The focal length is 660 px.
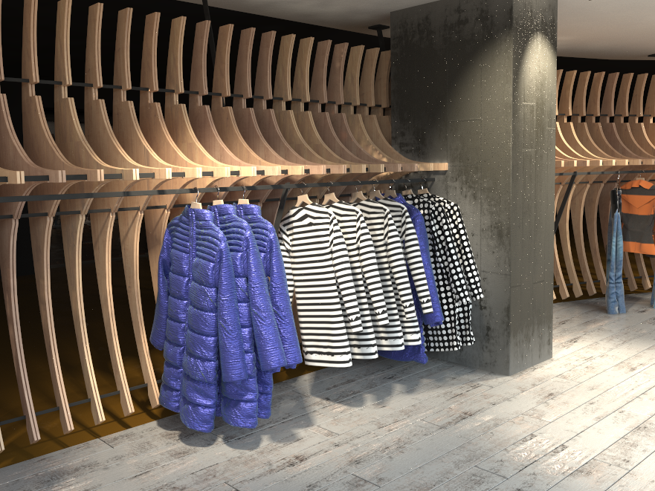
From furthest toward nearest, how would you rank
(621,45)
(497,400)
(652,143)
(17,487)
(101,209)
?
(652,143) > (621,45) > (497,400) > (101,209) > (17,487)

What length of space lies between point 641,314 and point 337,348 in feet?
13.2

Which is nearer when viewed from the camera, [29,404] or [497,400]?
[29,404]

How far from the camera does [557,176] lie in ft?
22.3

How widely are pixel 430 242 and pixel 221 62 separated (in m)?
1.93

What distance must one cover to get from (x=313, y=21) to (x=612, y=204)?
348 cm

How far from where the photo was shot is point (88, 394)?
390 centimetres

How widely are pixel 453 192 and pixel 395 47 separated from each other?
129 cm

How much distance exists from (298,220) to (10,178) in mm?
1774

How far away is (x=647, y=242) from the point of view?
669cm

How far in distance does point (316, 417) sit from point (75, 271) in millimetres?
1695

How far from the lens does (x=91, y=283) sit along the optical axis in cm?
911

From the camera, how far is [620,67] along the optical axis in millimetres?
9677

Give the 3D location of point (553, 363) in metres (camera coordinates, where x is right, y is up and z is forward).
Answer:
(1.74, -0.91, 5.09)

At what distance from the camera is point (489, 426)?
3922 millimetres

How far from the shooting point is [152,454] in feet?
11.9

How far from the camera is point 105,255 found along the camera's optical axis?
13.1 ft

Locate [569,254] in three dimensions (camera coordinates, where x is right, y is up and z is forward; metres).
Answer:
(2.65, -0.10, 7.22)

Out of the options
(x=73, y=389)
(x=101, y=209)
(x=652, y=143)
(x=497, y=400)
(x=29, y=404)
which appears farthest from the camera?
(x=652, y=143)

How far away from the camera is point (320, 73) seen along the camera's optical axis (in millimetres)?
5103

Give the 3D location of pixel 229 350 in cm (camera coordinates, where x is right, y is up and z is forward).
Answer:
(-52, -56, 353)

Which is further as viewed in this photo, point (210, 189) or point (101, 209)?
point (101, 209)

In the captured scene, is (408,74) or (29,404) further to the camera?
(408,74)
